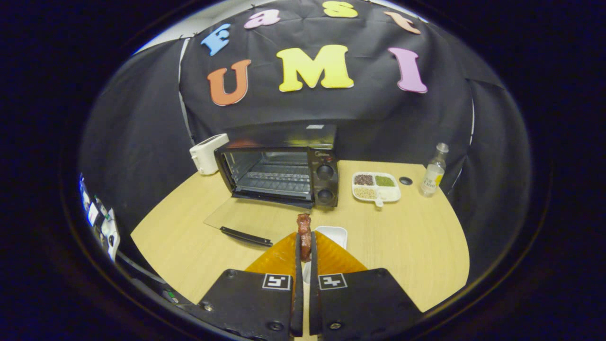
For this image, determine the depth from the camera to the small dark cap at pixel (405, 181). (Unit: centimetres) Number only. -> 47.2
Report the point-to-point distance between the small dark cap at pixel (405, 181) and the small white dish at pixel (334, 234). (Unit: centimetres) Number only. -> 36.9
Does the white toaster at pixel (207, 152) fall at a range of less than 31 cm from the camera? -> No
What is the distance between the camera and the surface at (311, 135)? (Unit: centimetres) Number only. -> 39.4
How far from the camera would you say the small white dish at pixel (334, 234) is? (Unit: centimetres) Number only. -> 29.3
